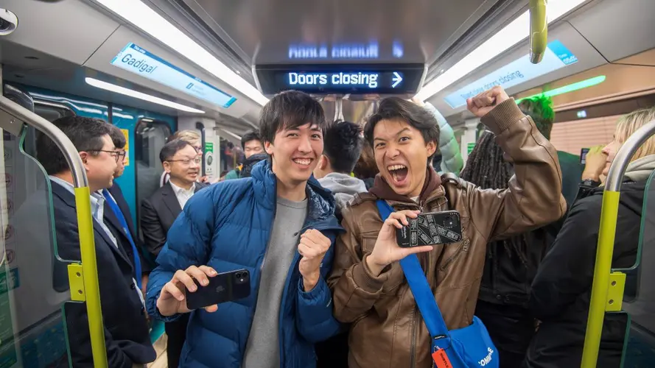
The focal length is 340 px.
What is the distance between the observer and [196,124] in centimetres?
551

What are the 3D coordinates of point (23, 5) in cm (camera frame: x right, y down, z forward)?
(-148, -87, 166)

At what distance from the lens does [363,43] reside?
2191mm

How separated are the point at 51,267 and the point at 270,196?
36.9 inches

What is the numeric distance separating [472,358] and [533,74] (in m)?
2.70

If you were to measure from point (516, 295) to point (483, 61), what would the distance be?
204cm

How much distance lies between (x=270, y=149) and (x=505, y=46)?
6.66ft

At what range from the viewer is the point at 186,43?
2496 mm

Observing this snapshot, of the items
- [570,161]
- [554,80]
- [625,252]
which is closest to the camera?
[625,252]

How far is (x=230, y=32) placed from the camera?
2.07m

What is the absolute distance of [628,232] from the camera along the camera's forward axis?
4.57 ft

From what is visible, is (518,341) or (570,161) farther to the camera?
(570,161)

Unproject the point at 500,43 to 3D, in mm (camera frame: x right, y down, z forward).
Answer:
(1265, -1031, 2488)

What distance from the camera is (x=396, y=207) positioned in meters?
1.58

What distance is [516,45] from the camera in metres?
2.58

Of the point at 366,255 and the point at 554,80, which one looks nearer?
the point at 366,255

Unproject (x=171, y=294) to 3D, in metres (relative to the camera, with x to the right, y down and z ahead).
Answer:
(-0.60, 0.42, 1.31)

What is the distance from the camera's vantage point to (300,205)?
165 cm

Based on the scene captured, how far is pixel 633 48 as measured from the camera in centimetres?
221

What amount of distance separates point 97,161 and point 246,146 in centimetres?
212

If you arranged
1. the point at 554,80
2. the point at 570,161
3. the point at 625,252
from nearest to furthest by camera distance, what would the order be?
the point at 625,252 → the point at 570,161 → the point at 554,80

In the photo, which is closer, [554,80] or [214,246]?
[214,246]

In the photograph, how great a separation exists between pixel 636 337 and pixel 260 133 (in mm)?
1822
